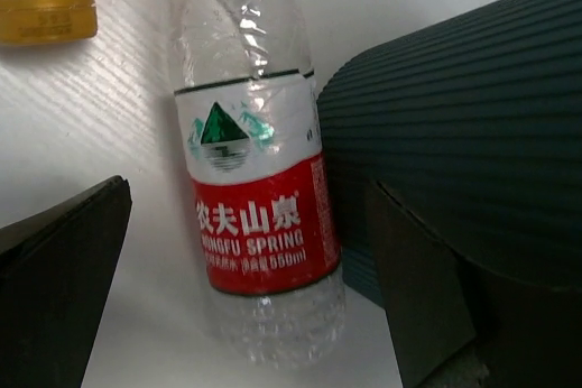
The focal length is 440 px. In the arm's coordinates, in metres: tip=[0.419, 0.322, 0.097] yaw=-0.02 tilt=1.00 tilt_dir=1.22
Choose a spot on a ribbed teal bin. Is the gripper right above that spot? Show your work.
Ribbed teal bin: at (485, 116)
Spot straight below the gripper: (217, 183)
Offset right in the picture ≈ 0.068 m
Offset up in the picture ≈ 0.024 m
Picture right, in the arm's axes = (cos(yaw), sin(yaw)) = (cos(-0.02), sin(-0.02)) = (1.000, -0.020)
Picture up, in the arm's axes = (-sin(yaw), cos(yaw)) = (0.020, 1.000)
Move = offset right * picture right + offset up * picture up = 0.068 * (1.000, -0.020) + 0.024 * (0.020, 1.000) = (0.068, 0.023) m
Goal = tip + move = (0.419, 0.322) + (0.068, 0.023) = (0.487, 0.345) m
Distance to move = sqrt(0.068^2 + 0.023^2) = 0.072 m
Lined up (within 0.02 m)? 0.072 >= 0.02, so no
